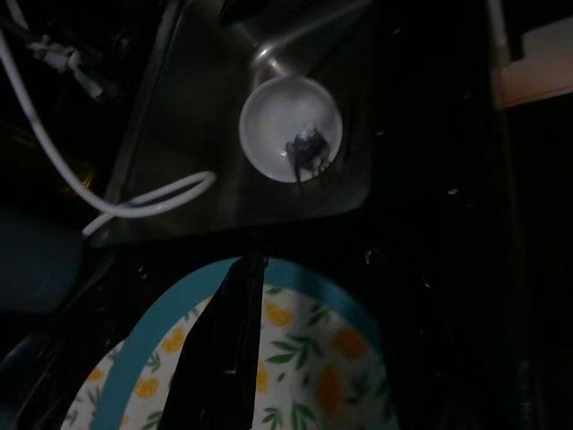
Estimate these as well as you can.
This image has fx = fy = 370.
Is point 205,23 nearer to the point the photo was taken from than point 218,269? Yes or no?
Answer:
No
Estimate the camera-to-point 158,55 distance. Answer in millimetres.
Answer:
~559 millimeters
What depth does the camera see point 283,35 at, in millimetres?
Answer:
~613 millimeters
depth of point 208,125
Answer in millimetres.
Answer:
~609 millimeters
